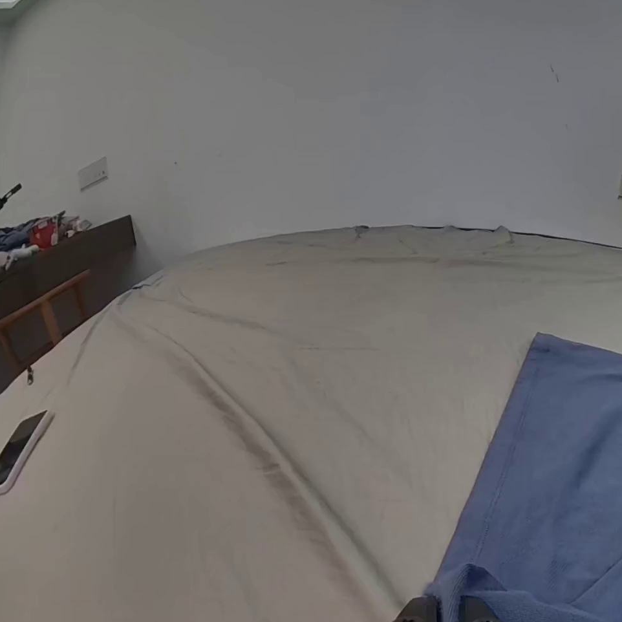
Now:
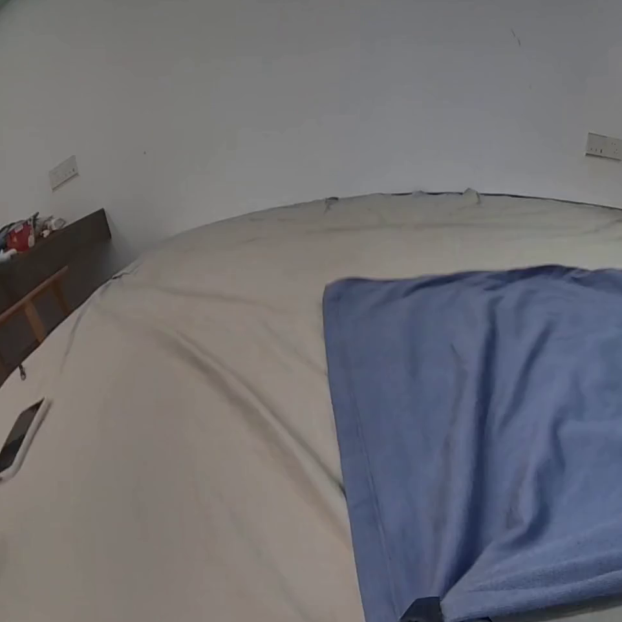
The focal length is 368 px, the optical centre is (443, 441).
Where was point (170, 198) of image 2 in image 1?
[200, 212]
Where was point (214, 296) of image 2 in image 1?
[235, 319]
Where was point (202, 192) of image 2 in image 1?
[232, 209]
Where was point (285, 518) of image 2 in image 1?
[295, 591]
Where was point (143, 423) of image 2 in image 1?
[146, 453]
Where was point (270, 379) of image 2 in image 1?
[287, 421]
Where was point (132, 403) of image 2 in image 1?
[137, 429]
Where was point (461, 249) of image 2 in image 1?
[495, 290]
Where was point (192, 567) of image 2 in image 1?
out of view
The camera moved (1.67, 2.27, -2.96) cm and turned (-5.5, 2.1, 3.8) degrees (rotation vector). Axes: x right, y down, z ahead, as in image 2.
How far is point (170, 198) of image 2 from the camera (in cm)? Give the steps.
Match in image 1: (200, 212)
Lens distortion: too large to triangulate
Depth: about 92.1 cm
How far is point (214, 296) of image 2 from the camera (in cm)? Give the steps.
Match in image 1: (235, 319)
Lens distortion: too large to triangulate
Depth: about 49.4 cm
